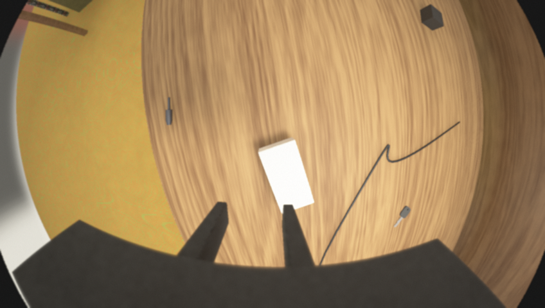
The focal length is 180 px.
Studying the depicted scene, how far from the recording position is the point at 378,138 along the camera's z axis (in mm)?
246

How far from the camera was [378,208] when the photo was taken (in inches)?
10.81

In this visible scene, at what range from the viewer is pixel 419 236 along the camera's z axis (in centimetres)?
30.4

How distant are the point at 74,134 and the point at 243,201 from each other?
1.611m

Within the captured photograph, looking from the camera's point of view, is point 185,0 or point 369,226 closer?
point 185,0

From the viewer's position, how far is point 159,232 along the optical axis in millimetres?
962

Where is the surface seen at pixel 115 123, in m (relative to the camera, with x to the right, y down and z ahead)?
(-0.964, -0.187, 0.794)

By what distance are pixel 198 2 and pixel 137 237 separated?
146.3 centimetres

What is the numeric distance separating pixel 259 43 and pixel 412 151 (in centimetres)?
30.8

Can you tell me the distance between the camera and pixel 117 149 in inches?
32.64

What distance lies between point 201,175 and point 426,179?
1.375 feet

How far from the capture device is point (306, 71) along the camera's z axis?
22.3 centimetres

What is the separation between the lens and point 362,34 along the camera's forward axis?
20.9 cm

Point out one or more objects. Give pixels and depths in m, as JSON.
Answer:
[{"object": "key", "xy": [403, 214], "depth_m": 0.279}, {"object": "plug", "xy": [168, 113], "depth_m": 0.219}, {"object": "cube", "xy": [425, 22], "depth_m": 0.188}, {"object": "box", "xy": [286, 173], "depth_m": 0.226}]

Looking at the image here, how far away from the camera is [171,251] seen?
999mm

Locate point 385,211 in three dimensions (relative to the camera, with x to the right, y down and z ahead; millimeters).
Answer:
(212, 107, 278)

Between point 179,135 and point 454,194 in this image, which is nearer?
point 179,135

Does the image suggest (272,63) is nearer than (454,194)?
Yes
